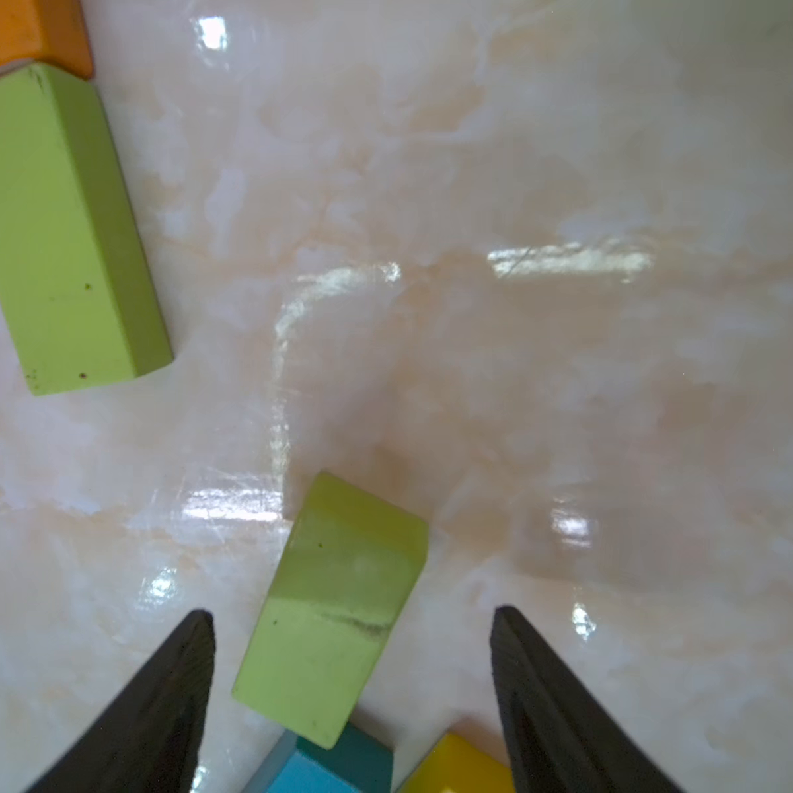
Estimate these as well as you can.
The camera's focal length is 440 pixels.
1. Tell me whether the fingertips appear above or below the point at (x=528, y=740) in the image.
above
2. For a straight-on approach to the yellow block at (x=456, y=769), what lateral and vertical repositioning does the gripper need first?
2.9cm right, 4.9cm down
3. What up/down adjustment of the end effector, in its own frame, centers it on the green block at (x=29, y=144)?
8.9cm up
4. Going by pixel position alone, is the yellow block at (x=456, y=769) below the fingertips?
yes
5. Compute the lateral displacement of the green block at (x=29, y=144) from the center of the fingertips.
6.7cm left
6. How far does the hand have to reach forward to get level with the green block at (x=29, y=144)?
around 4.1cm
